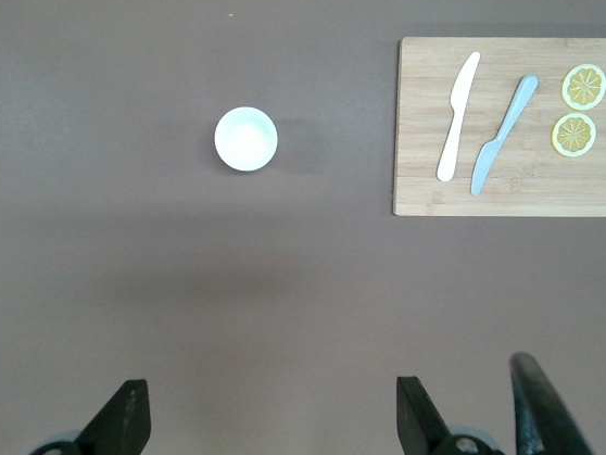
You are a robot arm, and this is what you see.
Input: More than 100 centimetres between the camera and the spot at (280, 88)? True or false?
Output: false
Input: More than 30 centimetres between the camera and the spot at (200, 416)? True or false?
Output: true
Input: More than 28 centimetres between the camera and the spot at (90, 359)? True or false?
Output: true
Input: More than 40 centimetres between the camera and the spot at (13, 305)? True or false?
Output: true
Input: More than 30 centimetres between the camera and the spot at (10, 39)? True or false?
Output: true
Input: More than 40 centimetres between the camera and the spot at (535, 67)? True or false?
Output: true
